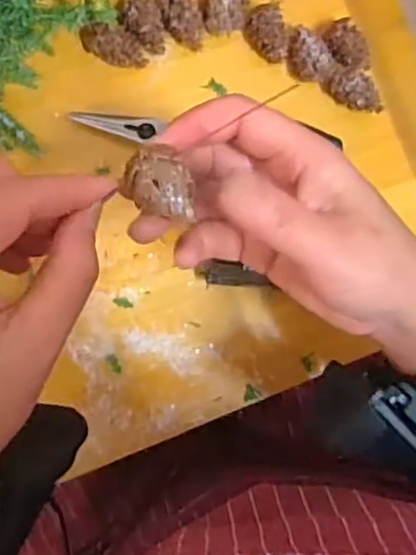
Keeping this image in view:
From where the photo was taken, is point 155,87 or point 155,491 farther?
point 155,491

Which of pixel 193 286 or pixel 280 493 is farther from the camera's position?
pixel 193 286

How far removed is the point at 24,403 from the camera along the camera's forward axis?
8.43 inches

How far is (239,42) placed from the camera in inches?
15.66

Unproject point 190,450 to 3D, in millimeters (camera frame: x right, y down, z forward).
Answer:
(-12, 118, 449)

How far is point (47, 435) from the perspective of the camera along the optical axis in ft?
0.90

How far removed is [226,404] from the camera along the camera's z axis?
39.7cm

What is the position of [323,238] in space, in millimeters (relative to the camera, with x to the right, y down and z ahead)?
(42, -14, 234)

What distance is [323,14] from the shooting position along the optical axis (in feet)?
1.34

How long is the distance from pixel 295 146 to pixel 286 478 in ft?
0.84

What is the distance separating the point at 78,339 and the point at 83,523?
0.441 ft

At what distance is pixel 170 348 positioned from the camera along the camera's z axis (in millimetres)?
391

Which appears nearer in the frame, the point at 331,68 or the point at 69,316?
the point at 69,316

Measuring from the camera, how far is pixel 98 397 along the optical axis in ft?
1.26

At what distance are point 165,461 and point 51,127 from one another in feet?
0.76

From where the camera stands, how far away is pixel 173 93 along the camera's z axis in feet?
1.30

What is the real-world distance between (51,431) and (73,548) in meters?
0.19

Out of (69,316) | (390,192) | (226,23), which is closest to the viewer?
(69,316)

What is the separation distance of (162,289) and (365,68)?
186mm

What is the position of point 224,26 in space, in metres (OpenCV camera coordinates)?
(0.010, -0.151, 0.384)

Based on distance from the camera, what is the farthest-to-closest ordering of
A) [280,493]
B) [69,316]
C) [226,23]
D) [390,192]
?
[390,192] → [226,23] → [280,493] → [69,316]

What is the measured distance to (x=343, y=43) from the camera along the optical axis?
0.39 m

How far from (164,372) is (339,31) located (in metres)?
0.23
